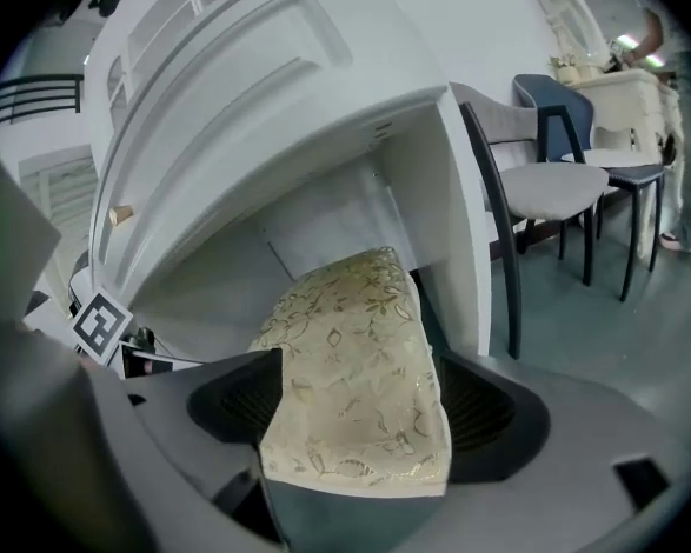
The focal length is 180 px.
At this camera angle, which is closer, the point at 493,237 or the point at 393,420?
the point at 393,420

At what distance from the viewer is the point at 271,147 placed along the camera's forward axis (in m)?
0.092

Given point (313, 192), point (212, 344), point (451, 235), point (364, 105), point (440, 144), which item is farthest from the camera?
point (313, 192)

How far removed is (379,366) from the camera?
132 millimetres

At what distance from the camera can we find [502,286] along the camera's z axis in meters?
0.576

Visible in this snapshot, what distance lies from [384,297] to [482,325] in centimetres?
12.6

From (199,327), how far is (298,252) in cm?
50.1

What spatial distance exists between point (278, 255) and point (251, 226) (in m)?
0.181

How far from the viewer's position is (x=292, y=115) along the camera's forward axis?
0.268ft

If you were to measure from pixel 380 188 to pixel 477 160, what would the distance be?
407mm

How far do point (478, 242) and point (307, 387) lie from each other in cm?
19.6

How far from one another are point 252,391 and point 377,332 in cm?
12.2

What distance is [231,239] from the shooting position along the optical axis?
0.568m

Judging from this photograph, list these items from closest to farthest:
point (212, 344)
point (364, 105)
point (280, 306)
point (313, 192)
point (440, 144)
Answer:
point (364, 105) < point (440, 144) < point (280, 306) < point (212, 344) < point (313, 192)

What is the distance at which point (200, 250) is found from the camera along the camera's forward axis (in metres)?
0.439

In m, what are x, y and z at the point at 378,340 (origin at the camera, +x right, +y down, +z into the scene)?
(0.029, 0.058, 0.154)

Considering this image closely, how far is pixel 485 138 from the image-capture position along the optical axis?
0.206 meters

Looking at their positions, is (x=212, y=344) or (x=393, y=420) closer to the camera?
(x=393, y=420)

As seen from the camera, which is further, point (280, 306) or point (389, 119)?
point (280, 306)

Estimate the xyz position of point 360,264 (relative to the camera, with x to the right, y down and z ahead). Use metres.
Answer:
(0.026, -0.021, 0.298)

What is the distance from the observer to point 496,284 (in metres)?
0.602

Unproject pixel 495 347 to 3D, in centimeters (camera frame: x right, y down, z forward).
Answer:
(45.6, 22.7, 42.4)

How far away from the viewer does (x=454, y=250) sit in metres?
0.183
